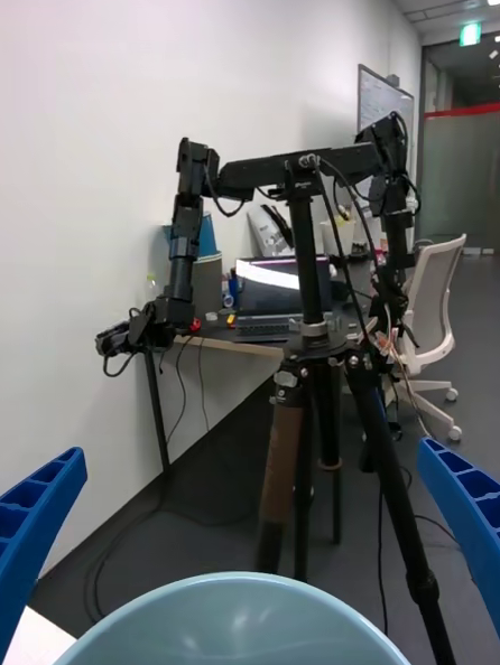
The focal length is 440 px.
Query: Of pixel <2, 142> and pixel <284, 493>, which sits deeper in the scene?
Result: pixel <2, 142>
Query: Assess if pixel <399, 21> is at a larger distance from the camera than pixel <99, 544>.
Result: yes
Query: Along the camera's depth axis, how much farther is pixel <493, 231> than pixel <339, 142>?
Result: 2.57 meters
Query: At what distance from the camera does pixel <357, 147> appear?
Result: 0.60 meters
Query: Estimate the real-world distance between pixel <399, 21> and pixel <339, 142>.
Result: 2.27 meters
